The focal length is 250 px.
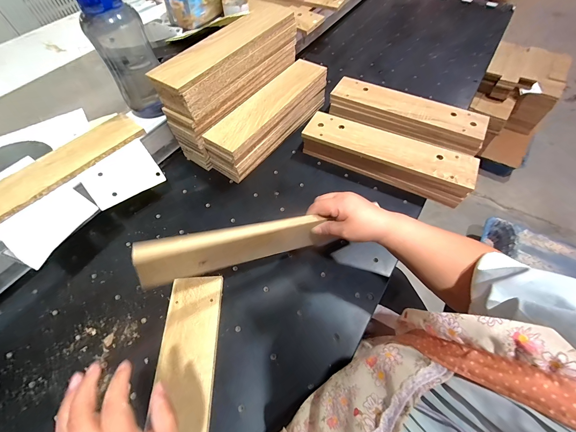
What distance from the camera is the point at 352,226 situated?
0.35 meters

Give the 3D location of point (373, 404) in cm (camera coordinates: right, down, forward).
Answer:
(7.6, 16.8, 22.6)

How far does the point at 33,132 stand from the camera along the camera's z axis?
0.56 meters

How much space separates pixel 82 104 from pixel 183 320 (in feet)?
1.95

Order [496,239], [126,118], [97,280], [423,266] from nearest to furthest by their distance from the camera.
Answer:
[423,266] < [97,280] < [126,118] < [496,239]

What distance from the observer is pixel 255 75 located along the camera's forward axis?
593 mm

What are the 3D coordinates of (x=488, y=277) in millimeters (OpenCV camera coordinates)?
(222, 69, 282)

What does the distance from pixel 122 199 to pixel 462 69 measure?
40.61 inches

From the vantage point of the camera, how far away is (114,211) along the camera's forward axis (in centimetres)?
57.8

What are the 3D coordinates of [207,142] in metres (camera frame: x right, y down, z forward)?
(-0.174, -0.158, 0.552)

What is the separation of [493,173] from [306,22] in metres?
1.50

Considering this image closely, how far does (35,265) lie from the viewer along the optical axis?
1.330ft

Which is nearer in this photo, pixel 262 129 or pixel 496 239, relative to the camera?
pixel 262 129

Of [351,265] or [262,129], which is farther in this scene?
[262,129]

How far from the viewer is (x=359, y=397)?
23.8 cm

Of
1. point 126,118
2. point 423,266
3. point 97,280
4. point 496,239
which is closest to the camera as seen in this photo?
point 423,266

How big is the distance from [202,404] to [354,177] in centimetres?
52.3

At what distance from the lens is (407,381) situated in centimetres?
22.1

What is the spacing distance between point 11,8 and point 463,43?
218.5 cm

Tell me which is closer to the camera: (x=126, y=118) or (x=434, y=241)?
(x=434, y=241)

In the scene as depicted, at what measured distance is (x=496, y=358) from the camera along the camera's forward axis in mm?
197

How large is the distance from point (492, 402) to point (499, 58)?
6.559ft

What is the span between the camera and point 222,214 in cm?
57.0
